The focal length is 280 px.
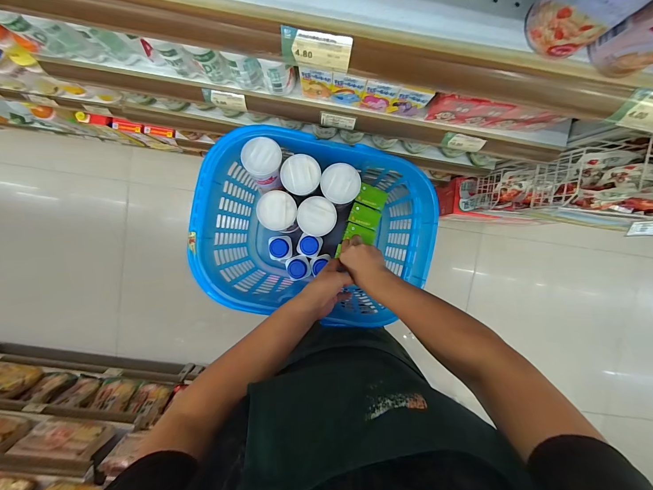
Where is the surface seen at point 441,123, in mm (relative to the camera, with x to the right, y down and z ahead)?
(192, -203, 474)

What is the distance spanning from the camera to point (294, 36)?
280 millimetres

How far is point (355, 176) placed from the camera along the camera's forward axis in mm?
464

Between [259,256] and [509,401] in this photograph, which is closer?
[509,401]

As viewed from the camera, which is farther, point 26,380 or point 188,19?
point 26,380

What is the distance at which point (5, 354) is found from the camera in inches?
45.69

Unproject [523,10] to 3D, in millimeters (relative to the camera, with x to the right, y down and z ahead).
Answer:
(194, -231, 279)

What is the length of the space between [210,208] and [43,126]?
105.8 cm

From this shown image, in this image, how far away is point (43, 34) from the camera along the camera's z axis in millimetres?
394

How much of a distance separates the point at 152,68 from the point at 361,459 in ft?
1.959

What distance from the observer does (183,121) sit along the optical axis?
695 millimetres

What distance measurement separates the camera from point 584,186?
560mm

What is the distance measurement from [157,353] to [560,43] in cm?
186.8

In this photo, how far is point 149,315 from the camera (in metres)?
1.495

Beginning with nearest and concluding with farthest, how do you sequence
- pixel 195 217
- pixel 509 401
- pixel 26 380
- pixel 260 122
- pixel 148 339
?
pixel 509 401 → pixel 195 217 → pixel 260 122 → pixel 26 380 → pixel 148 339

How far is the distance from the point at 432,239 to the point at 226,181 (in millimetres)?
378

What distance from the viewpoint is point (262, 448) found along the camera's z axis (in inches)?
8.52

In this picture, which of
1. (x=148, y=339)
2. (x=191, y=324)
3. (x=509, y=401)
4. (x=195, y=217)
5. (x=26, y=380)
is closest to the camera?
(x=509, y=401)

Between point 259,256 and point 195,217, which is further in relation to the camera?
point 259,256

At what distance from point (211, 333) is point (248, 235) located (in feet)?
4.492

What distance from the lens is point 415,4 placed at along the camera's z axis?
27.9 cm

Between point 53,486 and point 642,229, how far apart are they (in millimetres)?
1491

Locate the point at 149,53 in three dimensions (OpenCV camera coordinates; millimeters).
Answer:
(-265, -287, 425)
